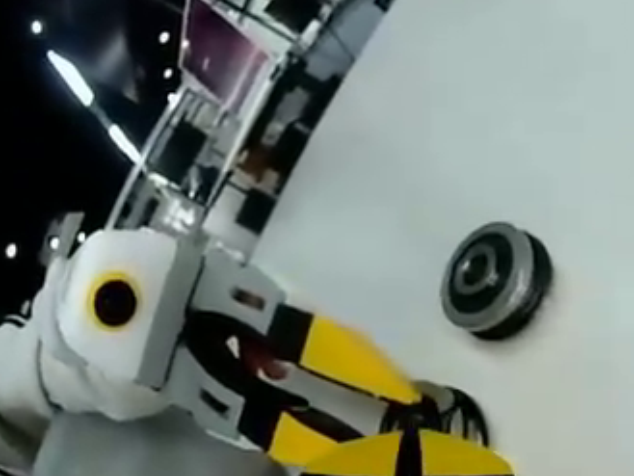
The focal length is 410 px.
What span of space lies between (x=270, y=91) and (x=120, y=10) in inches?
12.74

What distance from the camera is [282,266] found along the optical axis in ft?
1.466

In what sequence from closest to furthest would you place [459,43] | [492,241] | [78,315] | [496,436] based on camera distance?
[496,436] < [492,241] < [78,315] < [459,43]

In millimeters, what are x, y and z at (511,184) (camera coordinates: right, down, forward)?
(88, -25, 169)

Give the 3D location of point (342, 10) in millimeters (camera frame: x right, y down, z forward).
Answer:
(86, -1263, 2020)

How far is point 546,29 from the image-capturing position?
19.5 centimetres

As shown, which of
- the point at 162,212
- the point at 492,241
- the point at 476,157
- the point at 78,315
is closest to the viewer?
the point at 492,241

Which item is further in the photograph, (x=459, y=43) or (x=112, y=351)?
(x=459, y=43)

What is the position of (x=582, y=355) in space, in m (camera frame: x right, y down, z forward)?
(0.079, 0.037, 0.101)

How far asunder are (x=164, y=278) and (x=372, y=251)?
136mm

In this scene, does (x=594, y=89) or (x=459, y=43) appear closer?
(x=594, y=89)

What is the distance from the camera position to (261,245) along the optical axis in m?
0.618

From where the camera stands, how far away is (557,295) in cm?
12.0

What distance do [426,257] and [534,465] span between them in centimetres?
12.4

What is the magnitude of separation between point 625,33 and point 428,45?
26.4cm

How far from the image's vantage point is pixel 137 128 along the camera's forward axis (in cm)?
480.6

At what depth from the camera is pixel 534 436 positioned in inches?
4.04

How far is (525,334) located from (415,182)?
149 millimetres

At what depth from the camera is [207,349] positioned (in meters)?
0.209

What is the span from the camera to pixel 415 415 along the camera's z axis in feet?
0.429

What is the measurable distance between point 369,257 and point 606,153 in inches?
6.61

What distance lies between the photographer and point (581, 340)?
0.104 metres

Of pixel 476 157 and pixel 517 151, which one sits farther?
pixel 476 157
